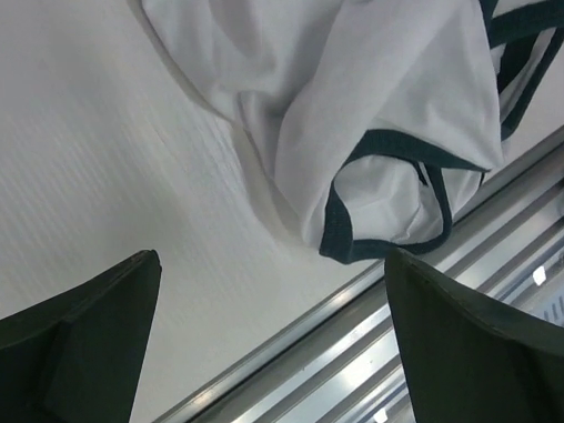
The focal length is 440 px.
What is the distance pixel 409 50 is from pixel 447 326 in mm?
144

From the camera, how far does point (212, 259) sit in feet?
0.73

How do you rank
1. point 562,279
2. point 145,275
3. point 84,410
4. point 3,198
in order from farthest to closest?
point 562,279 > point 3,198 > point 145,275 > point 84,410

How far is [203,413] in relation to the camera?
24.2 cm

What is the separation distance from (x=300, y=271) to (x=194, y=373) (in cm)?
7.9

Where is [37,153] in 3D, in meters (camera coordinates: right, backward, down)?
(-0.103, -0.178, -0.024)

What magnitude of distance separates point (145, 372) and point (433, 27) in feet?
0.71

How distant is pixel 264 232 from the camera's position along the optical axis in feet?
0.77

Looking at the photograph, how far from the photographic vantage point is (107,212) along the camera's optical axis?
0.20 meters

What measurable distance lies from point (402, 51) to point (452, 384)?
0.15 meters

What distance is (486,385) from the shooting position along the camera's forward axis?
0.08m

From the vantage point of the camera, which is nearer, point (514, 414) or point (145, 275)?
point (514, 414)

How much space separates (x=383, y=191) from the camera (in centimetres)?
26.6

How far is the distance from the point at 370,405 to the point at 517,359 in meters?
0.25

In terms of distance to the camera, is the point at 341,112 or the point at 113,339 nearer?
the point at 113,339

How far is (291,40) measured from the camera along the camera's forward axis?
19.2cm

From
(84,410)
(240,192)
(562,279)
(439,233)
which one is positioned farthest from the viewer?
(562,279)

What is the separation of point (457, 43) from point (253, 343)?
18.5 cm

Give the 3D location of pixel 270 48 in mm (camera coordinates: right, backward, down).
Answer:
(-5, -190, -72)

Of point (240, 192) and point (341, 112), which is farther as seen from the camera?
point (240, 192)

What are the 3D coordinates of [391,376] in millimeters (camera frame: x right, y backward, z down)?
(74, -295, 112)

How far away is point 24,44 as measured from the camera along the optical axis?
0.557 feet

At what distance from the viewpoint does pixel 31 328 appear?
80 millimetres
